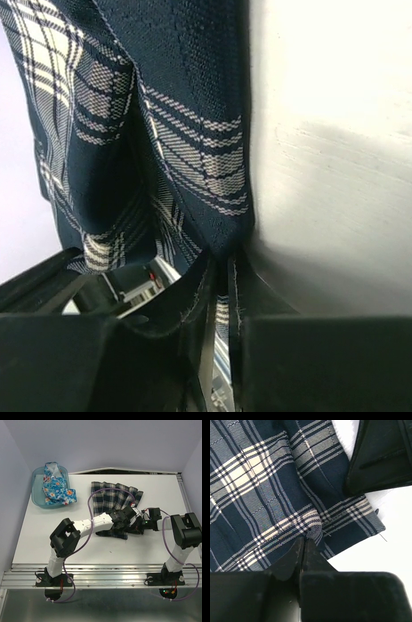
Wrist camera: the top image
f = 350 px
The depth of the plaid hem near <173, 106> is 10.0 centimetres.
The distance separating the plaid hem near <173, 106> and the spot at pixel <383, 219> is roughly 6.4 centimetres.
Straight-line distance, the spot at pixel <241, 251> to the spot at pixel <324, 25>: 8.3 centimetres.
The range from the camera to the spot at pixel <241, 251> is 12.7 centimetres.
